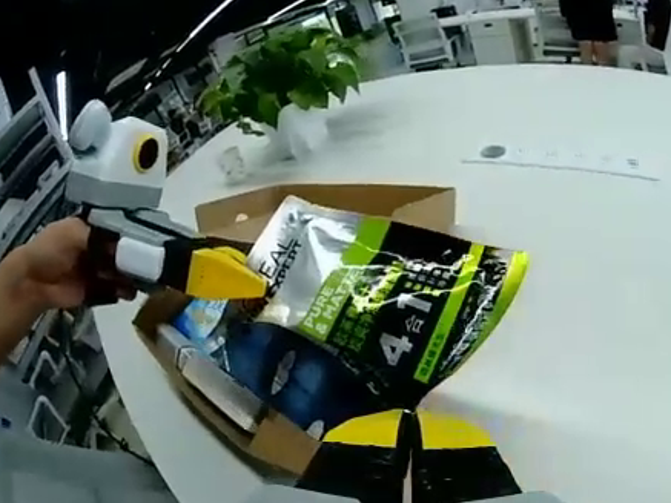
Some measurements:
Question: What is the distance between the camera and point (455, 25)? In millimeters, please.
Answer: 2467

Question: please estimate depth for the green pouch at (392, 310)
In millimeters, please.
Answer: 147

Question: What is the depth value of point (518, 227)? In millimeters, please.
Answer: 306

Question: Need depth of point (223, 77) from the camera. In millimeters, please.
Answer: 587

